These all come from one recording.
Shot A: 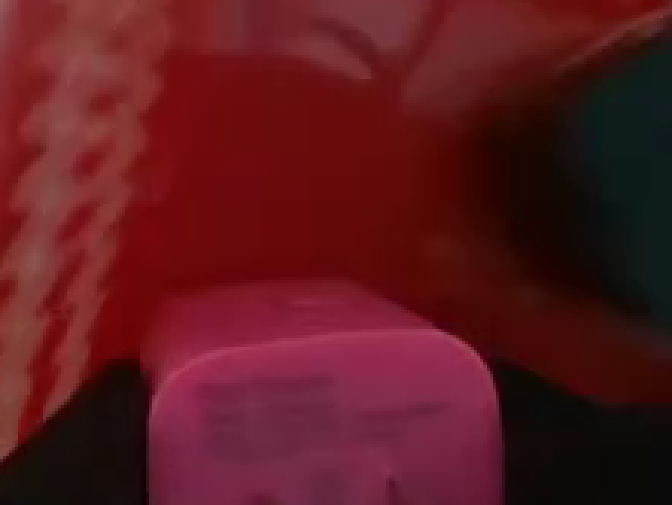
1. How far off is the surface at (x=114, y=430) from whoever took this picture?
approx. 8.6 cm
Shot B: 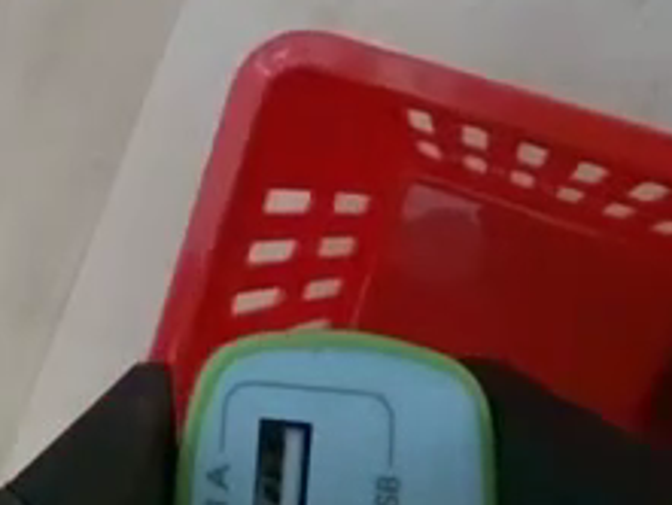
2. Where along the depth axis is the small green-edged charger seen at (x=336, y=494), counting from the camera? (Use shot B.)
approx. 9.0 cm
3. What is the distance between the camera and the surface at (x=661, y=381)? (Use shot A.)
approx. 14.7 cm
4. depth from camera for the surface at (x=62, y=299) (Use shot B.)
approx. 18.2 cm
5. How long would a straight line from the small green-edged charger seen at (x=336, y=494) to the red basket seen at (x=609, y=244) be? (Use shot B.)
approx. 8.6 cm
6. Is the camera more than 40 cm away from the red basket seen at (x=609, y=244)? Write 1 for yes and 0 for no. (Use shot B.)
0
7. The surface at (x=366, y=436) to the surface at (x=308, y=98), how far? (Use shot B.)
approx. 4.6 cm
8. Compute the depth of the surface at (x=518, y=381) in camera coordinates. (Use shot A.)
approx. 10.1 cm
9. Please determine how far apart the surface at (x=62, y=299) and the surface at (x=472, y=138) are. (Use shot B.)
approx. 9.0 cm
